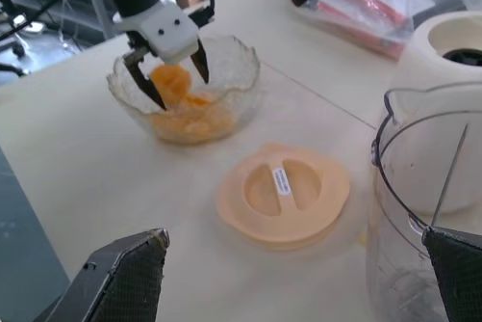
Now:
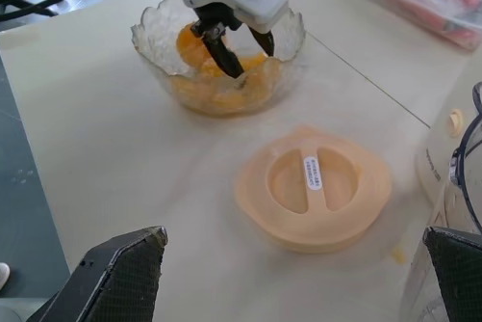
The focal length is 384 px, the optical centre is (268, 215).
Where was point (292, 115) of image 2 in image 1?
[258, 135]
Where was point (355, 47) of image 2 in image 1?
[306, 70]
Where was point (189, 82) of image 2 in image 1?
[163, 118]
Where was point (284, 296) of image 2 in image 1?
[270, 288]
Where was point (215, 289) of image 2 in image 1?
[209, 291]
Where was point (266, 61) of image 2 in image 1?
[229, 92]
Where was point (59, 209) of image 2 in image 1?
[60, 244]
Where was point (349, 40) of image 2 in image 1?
[300, 64]
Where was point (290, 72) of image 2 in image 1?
[251, 99]
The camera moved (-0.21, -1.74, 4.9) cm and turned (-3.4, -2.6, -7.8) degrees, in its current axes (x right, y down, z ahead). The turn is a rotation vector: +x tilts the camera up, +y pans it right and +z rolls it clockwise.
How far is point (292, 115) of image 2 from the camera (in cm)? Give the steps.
Same point in image 1: (258, 135)
Lens distortion: small
With the camera's turn undone = (258, 135) rotated by (3.4, 2.6, 7.8) degrees = (288, 111)
Parallax in x = 288 - 292 = -4 px, too small to triangulate
Depth by eye: about 42.5 cm
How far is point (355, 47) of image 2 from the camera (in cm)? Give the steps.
Same point in image 1: (306, 70)
Lens distortion: small
With the camera's turn undone = (306, 70) rotated by (3.4, 2.6, 7.8) degrees = (346, 50)
Parallax in x = 346 - 355 = -9 px, too small to triangulate
Depth by eye: about 50.0 cm
